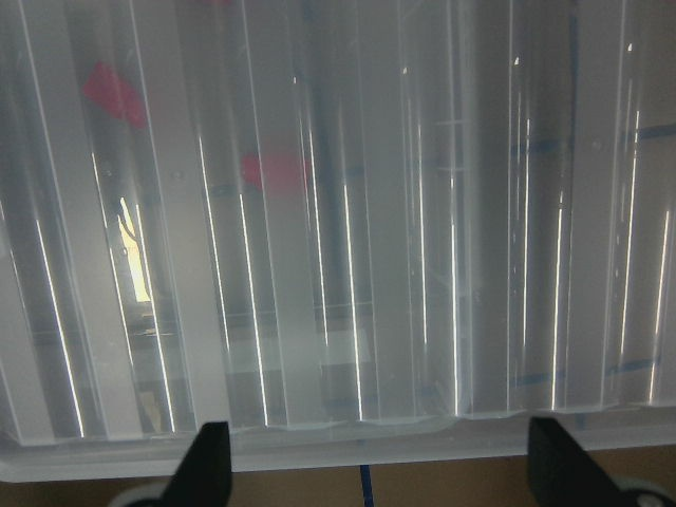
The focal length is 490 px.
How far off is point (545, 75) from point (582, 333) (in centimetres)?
17.2

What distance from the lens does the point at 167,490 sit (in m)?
0.110

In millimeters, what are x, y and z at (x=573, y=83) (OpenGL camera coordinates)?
(138, 101, -295)

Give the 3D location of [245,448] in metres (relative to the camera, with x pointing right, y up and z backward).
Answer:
(-0.071, -0.142, -0.350)

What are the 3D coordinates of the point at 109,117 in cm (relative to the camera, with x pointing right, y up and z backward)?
(-14.6, 8.3, -30.4)

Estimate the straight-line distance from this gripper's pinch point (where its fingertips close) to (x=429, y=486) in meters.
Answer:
0.444

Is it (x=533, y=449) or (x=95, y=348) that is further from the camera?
(x=95, y=348)

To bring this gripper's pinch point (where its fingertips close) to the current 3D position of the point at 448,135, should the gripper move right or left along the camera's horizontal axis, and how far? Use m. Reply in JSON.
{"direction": "right", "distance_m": 0.054}

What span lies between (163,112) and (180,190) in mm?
49

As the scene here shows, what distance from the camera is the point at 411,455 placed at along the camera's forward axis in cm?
33.9

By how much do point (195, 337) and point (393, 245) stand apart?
5.93 inches

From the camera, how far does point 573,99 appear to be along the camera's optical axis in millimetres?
297

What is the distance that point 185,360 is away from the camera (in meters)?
0.343

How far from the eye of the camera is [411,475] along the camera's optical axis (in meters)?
0.541

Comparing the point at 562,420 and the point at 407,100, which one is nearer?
the point at 407,100

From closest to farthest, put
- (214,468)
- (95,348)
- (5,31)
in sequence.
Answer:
(214,468), (5,31), (95,348)

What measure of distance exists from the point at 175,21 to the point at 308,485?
0.475 metres

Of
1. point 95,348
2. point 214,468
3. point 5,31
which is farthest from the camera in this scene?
point 95,348

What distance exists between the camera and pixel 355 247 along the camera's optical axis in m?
0.324

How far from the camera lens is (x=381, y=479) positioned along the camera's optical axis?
0.541m

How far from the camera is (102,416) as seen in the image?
35.4 centimetres

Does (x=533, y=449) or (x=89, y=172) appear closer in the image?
(x=533, y=449)

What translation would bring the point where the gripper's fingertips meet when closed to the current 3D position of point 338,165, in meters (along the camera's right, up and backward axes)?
(-0.015, 0.114, -0.151)

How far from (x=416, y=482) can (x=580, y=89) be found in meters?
0.438

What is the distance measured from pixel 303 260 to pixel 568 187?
0.177 m

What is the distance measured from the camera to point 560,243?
12.54 inches

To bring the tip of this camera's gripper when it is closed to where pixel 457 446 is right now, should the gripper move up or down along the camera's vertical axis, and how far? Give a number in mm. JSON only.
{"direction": "down", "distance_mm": 77}
